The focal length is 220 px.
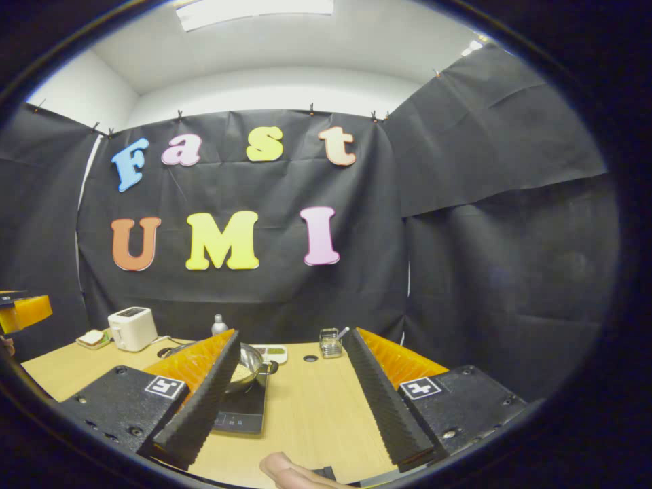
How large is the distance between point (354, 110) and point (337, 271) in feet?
4.08

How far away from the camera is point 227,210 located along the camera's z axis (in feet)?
3.15

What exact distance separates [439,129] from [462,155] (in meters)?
0.22

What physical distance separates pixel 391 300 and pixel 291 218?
0.67 metres

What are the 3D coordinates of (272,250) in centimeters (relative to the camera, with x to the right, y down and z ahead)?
(-24.5, 3.0, 97.3)

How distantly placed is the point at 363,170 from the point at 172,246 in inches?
41.82

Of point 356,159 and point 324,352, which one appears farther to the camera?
point 356,159

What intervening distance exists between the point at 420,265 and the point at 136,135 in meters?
1.82

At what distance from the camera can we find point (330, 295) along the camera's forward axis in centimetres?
99.5

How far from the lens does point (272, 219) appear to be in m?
0.99

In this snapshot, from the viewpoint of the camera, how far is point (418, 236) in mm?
970

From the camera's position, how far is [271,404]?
390mm

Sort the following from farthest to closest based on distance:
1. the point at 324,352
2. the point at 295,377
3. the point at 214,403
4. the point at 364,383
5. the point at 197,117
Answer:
the point at 197,117 > the point at 324,352 > the point at 295,377 > the point at 364,383 > the point at 214,403

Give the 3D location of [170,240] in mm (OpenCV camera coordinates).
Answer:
(-736, -25, 845)

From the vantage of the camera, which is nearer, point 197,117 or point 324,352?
point 324,352

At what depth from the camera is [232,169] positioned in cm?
98.7

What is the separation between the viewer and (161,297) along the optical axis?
0.79 meters

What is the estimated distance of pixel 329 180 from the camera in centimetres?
107.2

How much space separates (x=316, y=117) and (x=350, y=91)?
768mm

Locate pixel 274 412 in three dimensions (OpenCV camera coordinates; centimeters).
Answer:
(-10.1, 45.1, 35.5)

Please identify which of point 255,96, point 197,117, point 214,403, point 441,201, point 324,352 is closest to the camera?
point 214,403

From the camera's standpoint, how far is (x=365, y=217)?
1.06 metres

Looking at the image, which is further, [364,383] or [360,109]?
[360,109]
